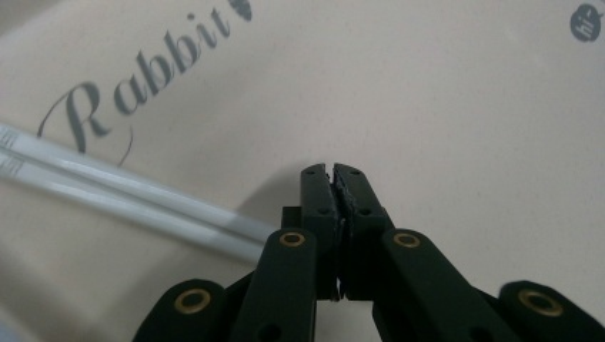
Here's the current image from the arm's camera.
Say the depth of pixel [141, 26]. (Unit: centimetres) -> 12.3 centimetres.
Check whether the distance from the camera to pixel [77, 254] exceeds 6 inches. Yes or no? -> No.
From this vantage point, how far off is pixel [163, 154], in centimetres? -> 11.1 centimetres.
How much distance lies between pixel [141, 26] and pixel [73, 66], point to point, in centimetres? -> 3.0 centimetres.
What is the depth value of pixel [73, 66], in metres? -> 0.113 metres.
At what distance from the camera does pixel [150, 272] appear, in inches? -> 3.9 inches.
